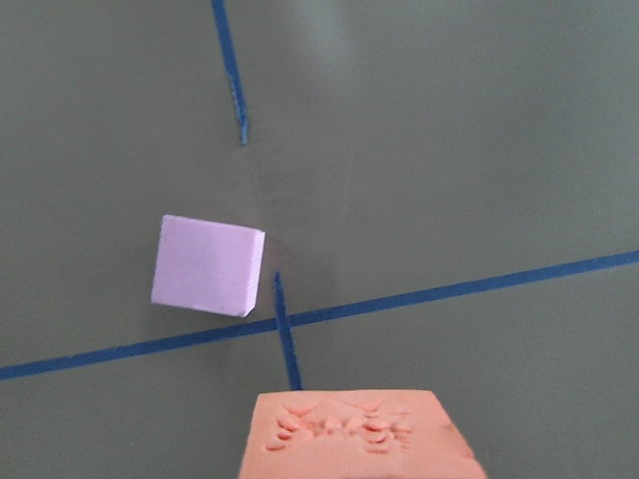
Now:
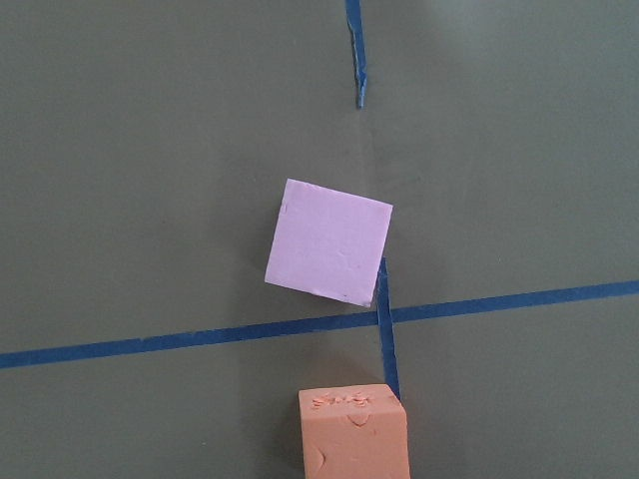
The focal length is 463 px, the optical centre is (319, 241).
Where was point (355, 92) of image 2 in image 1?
[238, 132]
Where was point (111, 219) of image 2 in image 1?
[39, 258]
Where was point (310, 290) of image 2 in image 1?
[190, 306]
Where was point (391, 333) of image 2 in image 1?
[290, 337]
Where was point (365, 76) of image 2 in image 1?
[246, 117]
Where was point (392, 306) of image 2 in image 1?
[289, 313]
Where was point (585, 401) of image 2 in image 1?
[472, 385]
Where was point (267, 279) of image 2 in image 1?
[153, 300]
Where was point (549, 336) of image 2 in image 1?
[433, 329]
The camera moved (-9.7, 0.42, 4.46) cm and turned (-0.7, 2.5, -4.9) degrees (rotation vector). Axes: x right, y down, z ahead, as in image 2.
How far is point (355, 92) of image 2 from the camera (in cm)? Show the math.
Same point in image 1: (238, 132)
Lens distortion: small
With the camera's turn undone = (238, 132) rotated by (0.7, -2.5, 4.9) degrees = (227, 118)
Shift in x = 227 - 355 = -128 px
Pixels from centre = 227 - 319 = -92 px
Depth = (focal length * move right - pixels from centre * move ahead) / shift = (463 * (-9.7) - (-92) * 4.46) / (-128) = (-4491.1 - (-410.32)) / (-128) = -4080.78 / (-128) = 31.9 cm
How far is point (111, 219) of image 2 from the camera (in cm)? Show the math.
Same point in image 1: (39, 258)
Lens distortion: small
With the camera's turn undone = (39, 258) rotated by (0.7, -2.5, 4.9) degrees = (10, 227)
Shift in x = 10 - 111 = -101 px
Pixels from centre = 10 - 319 = -309 px
Depth = (focal length * move right - pixels from centre * move ahead) / shift = (463 * (-9.7) - (-309) * 4.46) / (-101) = (-4491.1 - (-1378.14)) / (-101) = -3112.96 / (-101) = 30.8 cm
